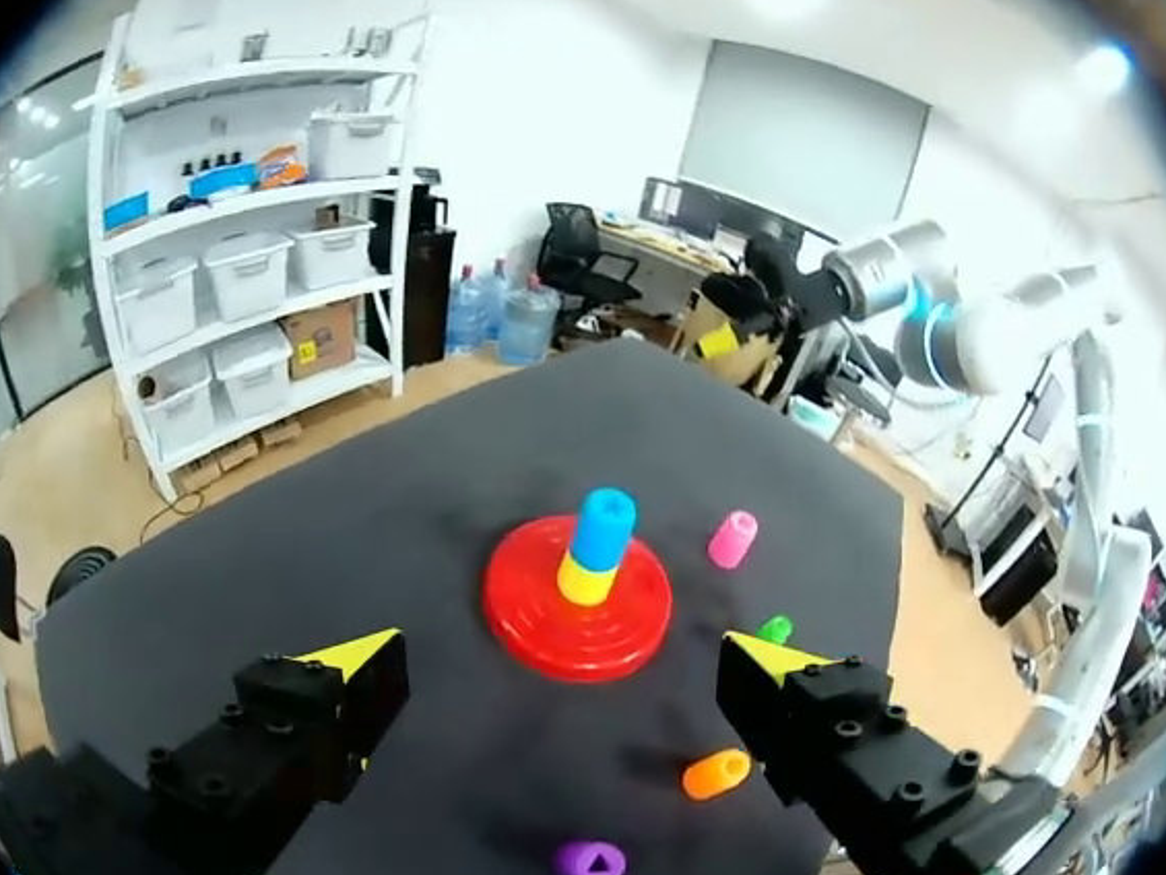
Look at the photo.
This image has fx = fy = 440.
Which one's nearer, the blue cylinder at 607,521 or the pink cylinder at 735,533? blue cylinder
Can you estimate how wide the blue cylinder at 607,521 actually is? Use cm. 4.0
